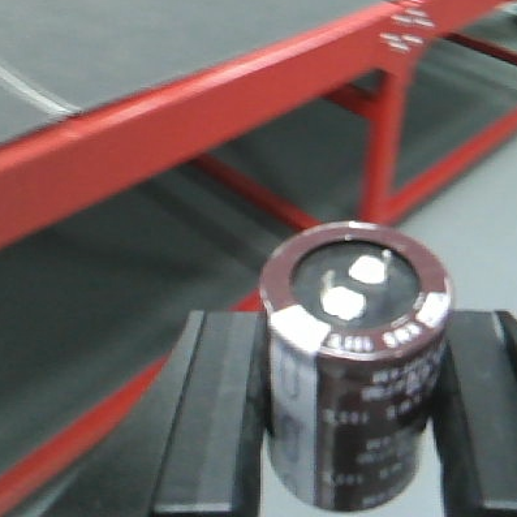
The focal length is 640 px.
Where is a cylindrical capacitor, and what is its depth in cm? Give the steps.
Pixel: (356, 296)
Edge pixels: (270, 371), (439, 360)
Size in the image = √((439 - 270)² + (371 - 360)²) = 169 px
Physical size ≈ 2.8 cm
Distance from the camera = focal length · physical size / size in the image = 640 · 2.8 / 169 = 10.6 cm
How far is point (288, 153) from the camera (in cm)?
203.4
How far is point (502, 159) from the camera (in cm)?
204.1
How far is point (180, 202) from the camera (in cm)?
180.2
